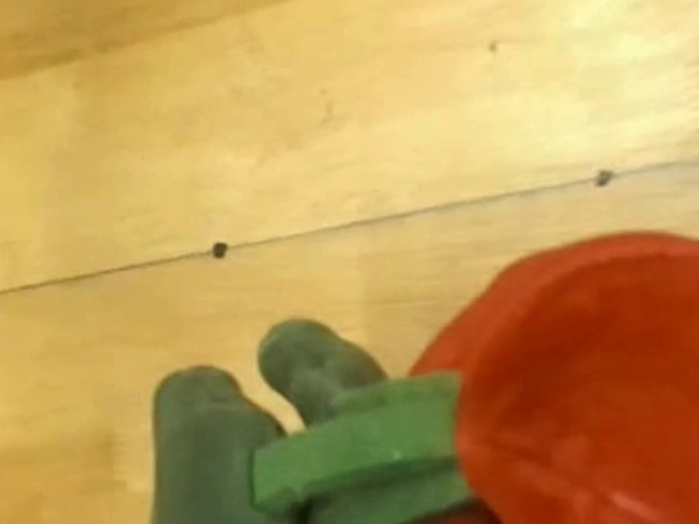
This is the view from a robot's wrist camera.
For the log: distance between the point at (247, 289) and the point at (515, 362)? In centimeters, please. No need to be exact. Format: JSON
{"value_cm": 26}

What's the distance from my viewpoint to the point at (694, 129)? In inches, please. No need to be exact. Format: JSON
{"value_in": 14}

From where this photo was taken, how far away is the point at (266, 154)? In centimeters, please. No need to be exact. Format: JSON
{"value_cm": 41}

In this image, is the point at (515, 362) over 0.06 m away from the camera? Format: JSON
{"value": true}

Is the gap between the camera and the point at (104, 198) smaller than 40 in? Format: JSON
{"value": true}

